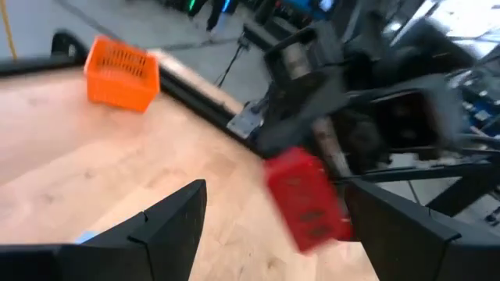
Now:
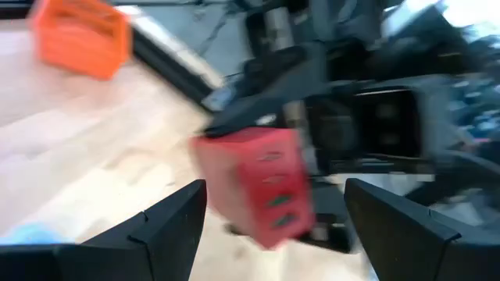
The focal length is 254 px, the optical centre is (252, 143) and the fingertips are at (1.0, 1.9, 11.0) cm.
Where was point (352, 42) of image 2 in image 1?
[357, 56]
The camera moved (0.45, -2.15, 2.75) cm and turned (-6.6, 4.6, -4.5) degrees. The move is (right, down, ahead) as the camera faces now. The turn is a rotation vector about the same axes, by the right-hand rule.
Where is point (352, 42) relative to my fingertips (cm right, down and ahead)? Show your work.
In image 1: (357, 56)
Lens distortion: small
Without the rotation = (357, 56) rotated by (6.6, -4.6, 4.5) degrees = (346, 33)
Shift in y = 33 - 42 = -9 px, too small to triangulate
Depth: about 22.7 cm
Right of the camera: about 9.1 cm
Down from the camera: about -9.1 cm
From the fingertips = (right, down, depth) - fingertips = (9.1, -9.1, 22.7) - (1.0, 1.9, 11.0) = (8.1, -11.0, 11.7) cm
Between the fingers? no
